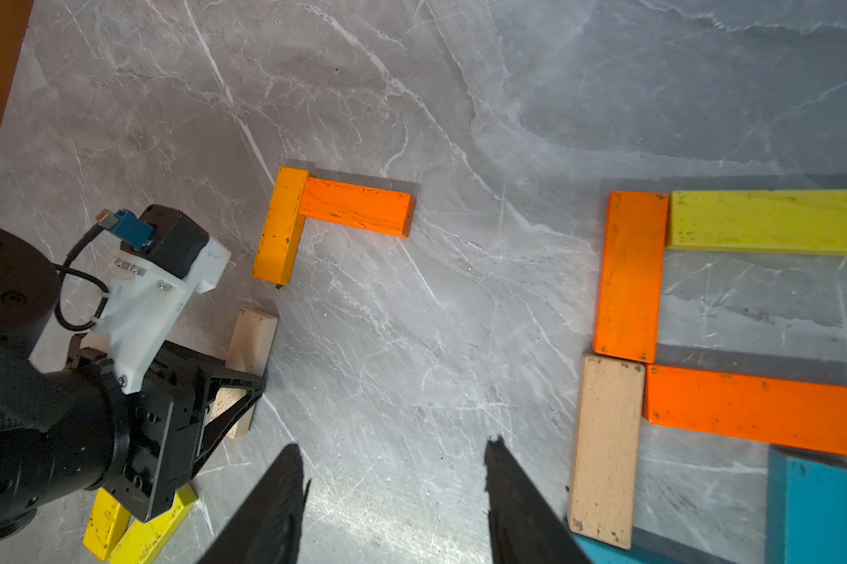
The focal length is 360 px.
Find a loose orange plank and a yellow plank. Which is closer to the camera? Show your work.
Loose orange plank: at (357, 206), depth ≈ 27.3 cm
Yellow plank: at (783, 222), depth ≈ 18.7 cm
Comparison: 18.7 < 27.3
Answer: yellow plank
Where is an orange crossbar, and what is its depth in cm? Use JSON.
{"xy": [761, 409], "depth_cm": 17.9}
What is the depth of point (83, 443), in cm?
17.7
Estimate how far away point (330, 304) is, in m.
0.283
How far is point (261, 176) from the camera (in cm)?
32.6
